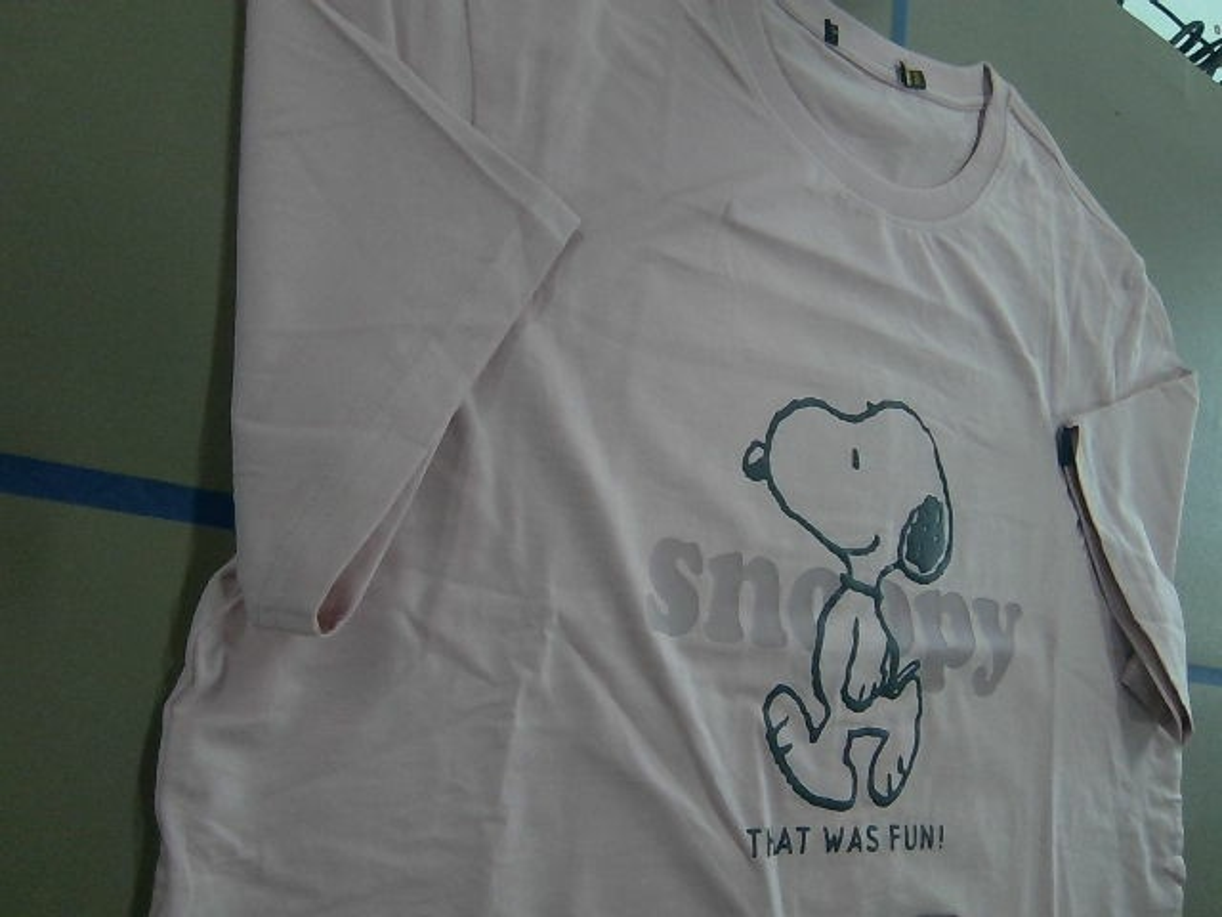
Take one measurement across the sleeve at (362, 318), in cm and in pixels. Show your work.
Physical span ≈ 8.7 cm
Edges: (237, 315), (512, 322)
Span in the image = √((512 − 237)² + (322 − 315)²) = 275 px
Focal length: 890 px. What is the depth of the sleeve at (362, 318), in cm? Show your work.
Distance = focal length × physical span / span in the image = 890 × 8.7 / 275 = 28.2 cm
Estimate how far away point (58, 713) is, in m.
0.225
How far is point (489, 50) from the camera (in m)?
0.314
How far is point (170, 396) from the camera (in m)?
0.248
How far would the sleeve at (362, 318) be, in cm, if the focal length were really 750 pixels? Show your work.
Distance = focal length × physical span / span in the image = 750 × 8.7 / 275 = 23.7 cm
